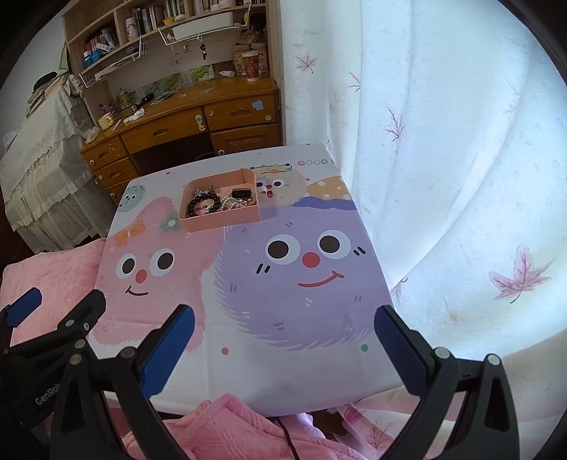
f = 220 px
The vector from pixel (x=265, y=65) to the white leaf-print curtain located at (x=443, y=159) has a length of 1237 mm.
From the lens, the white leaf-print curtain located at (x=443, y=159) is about 172 mm away.
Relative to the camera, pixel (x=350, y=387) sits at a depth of 277 mm.
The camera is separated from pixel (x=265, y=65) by 931 mm.
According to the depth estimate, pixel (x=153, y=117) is 764 mm from the camera.
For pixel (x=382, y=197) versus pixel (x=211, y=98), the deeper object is pixel (x=211, y=98).
